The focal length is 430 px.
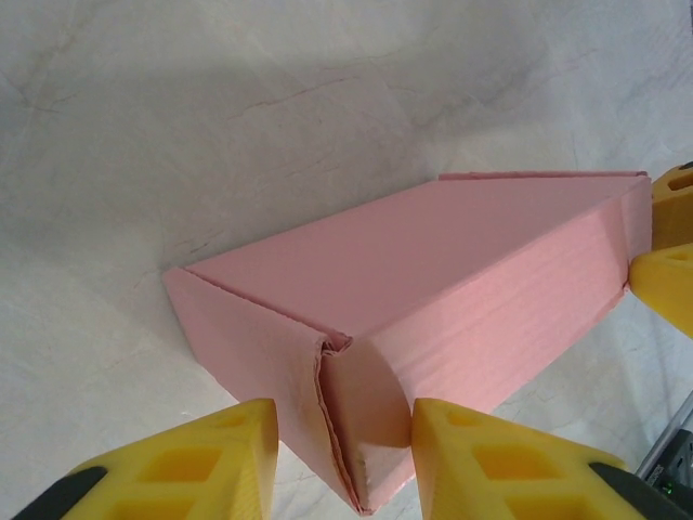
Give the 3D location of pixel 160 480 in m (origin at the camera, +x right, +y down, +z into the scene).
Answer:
(-0.029, 0.035, 0.068)

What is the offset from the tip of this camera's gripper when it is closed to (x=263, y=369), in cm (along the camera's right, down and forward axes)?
(-2.0, -0.8, 1.3)

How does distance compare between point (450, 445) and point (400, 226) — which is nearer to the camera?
point (450, 445)

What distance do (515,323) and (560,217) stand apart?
3.9 cm

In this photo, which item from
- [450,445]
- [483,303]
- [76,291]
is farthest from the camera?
[76,291]

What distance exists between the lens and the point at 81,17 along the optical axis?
0.14 metres

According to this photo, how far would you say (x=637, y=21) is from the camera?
0.39m

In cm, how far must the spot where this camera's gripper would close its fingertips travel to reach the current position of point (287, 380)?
1.5

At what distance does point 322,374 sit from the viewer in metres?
0.08

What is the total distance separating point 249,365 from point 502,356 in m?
0.07

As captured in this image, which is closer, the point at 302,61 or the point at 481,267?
the point at 481,267

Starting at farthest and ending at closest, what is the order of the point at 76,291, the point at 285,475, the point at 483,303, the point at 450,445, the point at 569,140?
the point at 569,140, the point at 285,475, the point at 76,291, the point at 483,303, the point at 450,445

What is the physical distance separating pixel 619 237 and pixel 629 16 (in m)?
0.36

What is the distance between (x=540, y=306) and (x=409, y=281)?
0.04 m

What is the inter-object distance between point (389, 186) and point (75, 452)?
175mm

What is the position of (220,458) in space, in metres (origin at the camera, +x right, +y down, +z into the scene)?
(-0.019, 0.031, 0.066)

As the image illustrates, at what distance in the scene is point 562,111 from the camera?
319 millimetres

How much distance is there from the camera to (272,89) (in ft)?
0.60

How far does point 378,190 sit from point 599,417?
0.996 ft

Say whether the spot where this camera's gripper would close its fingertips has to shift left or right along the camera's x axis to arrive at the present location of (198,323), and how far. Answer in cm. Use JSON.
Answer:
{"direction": "left", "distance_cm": 4.8}

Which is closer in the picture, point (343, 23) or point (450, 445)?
point (450, 445)

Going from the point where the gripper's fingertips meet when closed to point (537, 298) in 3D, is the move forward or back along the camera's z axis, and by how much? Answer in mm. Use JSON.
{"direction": "forward", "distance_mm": 25}

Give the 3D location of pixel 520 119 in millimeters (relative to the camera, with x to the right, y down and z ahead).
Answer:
(123, -97, 288)

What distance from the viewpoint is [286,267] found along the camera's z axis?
13.1cm

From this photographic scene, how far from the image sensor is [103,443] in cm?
14.9

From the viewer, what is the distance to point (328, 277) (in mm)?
115

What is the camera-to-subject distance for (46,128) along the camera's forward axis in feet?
0.45
